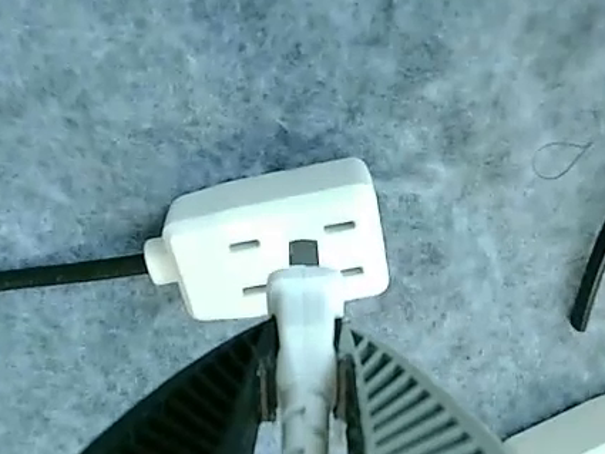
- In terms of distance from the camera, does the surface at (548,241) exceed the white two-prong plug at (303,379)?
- Yes.
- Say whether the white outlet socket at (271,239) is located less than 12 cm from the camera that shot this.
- No.
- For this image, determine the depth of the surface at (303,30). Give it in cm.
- 16.4 cm.
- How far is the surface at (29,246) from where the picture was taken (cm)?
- 17.0 cm.
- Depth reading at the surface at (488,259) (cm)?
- 20.5 cm.
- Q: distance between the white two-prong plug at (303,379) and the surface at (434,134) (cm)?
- 9.0 cm.
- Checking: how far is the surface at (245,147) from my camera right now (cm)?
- 17.3 cm.
